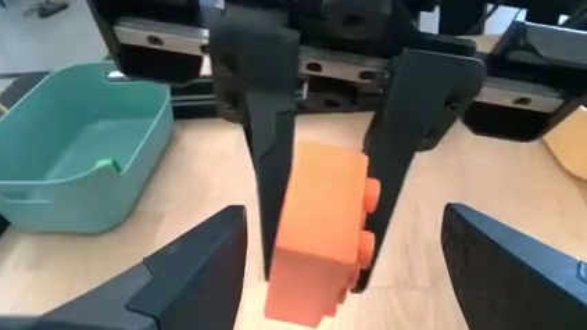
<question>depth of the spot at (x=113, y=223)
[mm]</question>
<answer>411 millimetres from the camera.</answer>
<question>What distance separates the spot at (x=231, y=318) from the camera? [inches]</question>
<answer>Depth: 3.7 inches.</answer>
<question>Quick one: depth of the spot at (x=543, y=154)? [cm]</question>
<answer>Looks like 42.6 centimetres.</answer>
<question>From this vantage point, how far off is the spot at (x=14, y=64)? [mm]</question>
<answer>That's 2851 millimetres.</answer>
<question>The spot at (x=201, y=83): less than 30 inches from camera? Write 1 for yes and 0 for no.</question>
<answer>1</answer>
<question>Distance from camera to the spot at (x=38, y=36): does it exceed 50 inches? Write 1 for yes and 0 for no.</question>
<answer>1</answer>
